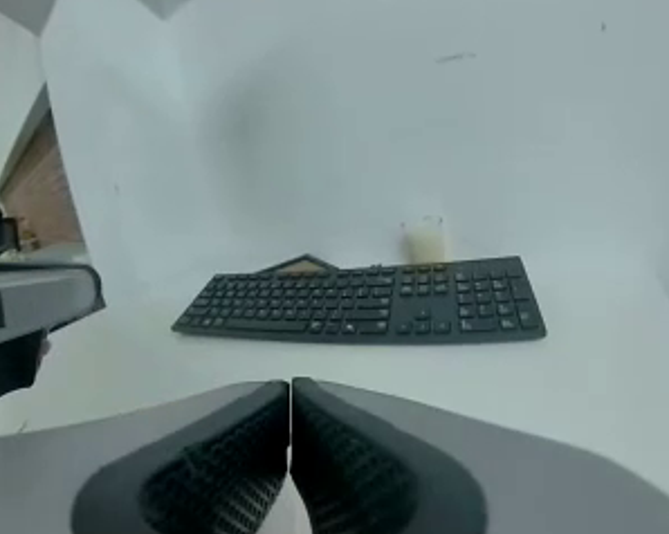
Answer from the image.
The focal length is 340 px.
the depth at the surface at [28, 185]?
about 210.3 centimeters
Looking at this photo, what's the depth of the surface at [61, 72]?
about 60.9 centimeters
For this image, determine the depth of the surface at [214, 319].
about 45.3 centimeters
